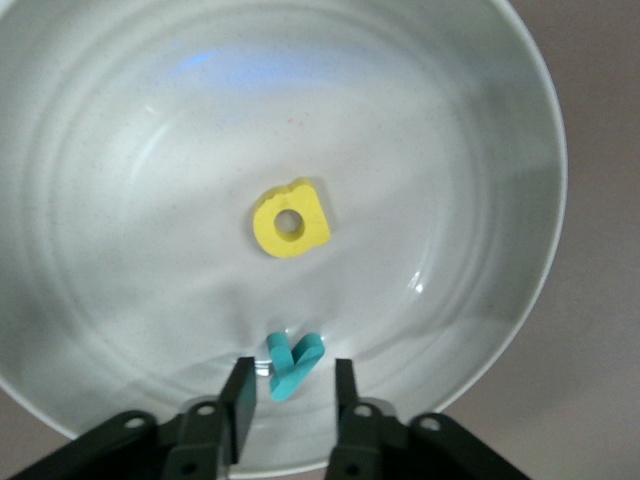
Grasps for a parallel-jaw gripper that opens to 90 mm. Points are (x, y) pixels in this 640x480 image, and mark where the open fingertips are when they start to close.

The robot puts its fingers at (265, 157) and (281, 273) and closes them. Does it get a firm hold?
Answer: Yes

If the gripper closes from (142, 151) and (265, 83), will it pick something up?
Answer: No

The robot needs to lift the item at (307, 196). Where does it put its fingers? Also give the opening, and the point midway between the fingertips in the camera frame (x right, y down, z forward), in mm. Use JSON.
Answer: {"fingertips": [[222, 234], [348, 201]], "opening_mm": 47, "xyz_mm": [-13, -8, 140]}

